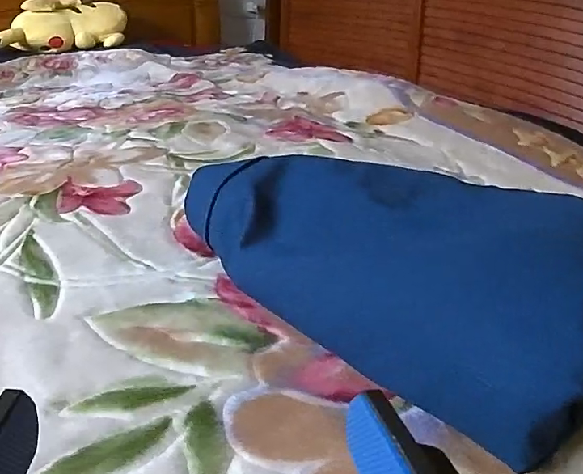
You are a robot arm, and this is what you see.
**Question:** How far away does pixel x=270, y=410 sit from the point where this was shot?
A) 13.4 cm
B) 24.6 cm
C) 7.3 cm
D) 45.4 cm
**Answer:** B

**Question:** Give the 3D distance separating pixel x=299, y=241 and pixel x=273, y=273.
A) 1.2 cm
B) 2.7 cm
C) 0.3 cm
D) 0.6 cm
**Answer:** B

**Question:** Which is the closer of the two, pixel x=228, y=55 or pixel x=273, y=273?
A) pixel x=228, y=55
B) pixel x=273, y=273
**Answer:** B

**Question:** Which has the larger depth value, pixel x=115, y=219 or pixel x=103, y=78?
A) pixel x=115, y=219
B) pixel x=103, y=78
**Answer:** B

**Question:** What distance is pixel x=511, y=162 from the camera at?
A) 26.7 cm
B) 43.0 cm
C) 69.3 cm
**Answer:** C

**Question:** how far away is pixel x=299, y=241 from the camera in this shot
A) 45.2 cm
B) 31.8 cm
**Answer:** B

